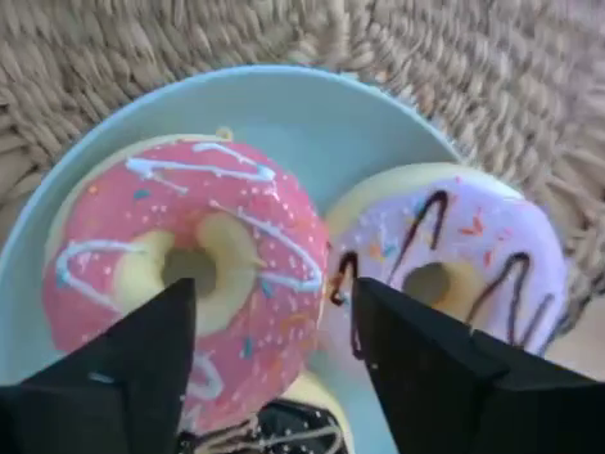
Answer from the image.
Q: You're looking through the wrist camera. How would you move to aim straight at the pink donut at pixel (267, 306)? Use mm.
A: Left by 4 millimeters, then down by 2 millimeters
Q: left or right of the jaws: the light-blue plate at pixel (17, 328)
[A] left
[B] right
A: A
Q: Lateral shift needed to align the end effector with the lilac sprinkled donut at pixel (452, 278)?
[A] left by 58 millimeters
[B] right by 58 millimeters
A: B
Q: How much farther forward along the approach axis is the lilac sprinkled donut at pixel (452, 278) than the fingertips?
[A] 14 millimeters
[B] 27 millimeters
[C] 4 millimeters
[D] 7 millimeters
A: B
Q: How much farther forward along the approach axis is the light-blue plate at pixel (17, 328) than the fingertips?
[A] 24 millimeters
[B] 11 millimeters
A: B
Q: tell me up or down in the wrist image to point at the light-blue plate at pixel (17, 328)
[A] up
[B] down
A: B
